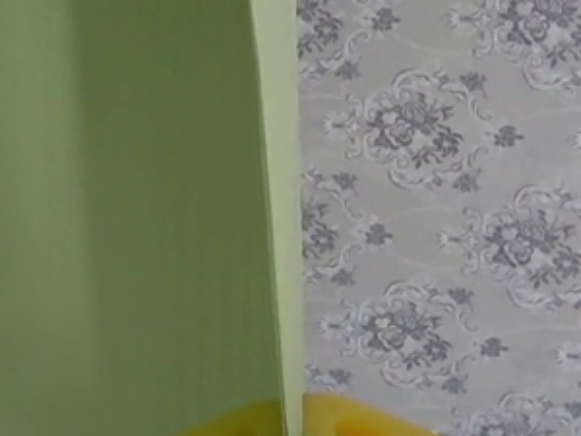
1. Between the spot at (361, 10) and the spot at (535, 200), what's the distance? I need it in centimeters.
13.3
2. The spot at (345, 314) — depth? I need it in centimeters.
43.7
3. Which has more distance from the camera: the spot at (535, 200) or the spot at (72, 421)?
spot at (535, 200)
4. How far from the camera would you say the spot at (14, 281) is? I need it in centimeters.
12.8
